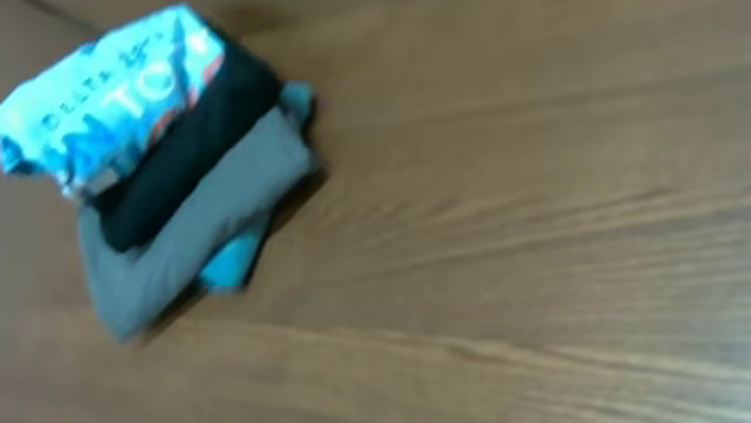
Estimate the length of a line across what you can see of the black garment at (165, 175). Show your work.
Physical span ≈ 23.0 cm
Opposite edges: (109, 246), (258, 60)
Span in pixels = √((258 − 109)² + (246 − 60)²) = 238 px
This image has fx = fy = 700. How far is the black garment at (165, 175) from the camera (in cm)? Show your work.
Depth = focal length × physical span / span in pixels = 700 × 23.0 / 238 = 67.6 cm
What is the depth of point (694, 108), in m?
0.507
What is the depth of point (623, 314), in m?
0.474
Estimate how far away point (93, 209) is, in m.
0.669
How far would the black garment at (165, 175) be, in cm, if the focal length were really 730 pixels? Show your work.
Depth = focal length × physical span / span in pixels = 730 × 23.0 / 238 = 70.5 cm
